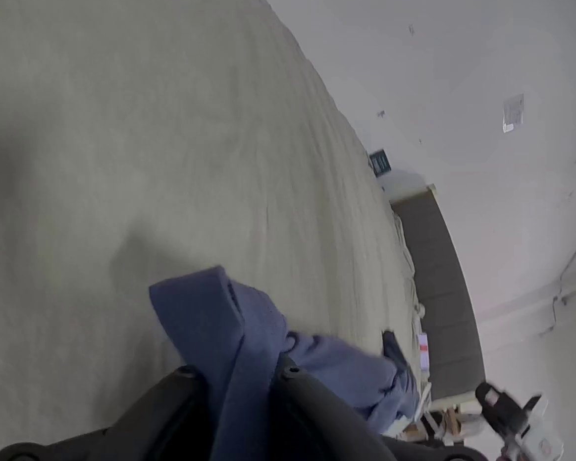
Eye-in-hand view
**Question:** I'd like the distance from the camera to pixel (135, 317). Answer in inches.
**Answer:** Approx. 3.6 in

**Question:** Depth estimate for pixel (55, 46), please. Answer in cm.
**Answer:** Approx. 7.7 cm

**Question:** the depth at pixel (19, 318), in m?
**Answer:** Approx. 0.053 m

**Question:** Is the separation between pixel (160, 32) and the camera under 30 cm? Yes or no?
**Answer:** Yes

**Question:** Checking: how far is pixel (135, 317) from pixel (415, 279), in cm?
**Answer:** Approx. 146.5 cm

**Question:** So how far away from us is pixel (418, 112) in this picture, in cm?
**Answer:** Approx. 126.3 cm

